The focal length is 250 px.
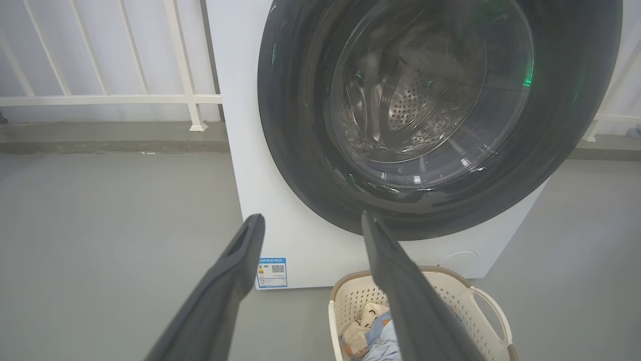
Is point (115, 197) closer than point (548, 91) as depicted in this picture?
No

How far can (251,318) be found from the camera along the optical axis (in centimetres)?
52.6

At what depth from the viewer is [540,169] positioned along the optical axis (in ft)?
1.285

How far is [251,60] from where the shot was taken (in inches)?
12.78

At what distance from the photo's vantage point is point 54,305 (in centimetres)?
50.6

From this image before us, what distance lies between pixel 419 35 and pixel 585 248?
0.923 meters

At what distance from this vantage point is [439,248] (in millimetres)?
544

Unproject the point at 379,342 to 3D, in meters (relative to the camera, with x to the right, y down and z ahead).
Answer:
(0.102, 0.285, 0.421)

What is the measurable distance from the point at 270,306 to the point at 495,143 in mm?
544

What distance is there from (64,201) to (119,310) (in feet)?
1.702

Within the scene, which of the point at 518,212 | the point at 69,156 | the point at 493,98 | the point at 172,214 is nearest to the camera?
the point at 493,98

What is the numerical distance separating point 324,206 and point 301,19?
27.1 centimetres

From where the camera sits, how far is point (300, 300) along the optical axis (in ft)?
1.862

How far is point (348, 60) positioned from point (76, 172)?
3.643 ft

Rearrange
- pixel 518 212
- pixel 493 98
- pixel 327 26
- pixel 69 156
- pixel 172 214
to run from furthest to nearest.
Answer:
pixel 69 156
pixel 172 214
pixel 518 212
pixel 493 98
pixel 327 26

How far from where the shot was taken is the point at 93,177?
887 mm

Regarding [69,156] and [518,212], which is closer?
[518,212]

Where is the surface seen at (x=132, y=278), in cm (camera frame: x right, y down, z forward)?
(-44.7, 24.6, 58.3)

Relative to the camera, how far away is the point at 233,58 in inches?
12.66

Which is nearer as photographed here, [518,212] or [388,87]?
[388,87]

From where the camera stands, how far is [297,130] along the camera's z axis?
0.360 meters

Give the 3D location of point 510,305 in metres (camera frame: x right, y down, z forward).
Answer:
(0.460, 0.314, 0.585)

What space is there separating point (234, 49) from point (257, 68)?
3.9 centimetres
